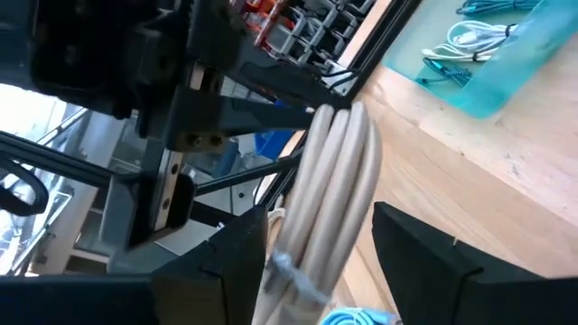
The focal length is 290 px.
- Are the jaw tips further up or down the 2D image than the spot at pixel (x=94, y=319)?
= up
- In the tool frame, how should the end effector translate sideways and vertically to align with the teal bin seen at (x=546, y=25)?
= 9.4 inches right / 3.3 inches up
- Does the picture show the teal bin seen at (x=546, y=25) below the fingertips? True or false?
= false
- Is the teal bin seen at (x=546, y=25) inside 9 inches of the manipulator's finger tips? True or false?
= false
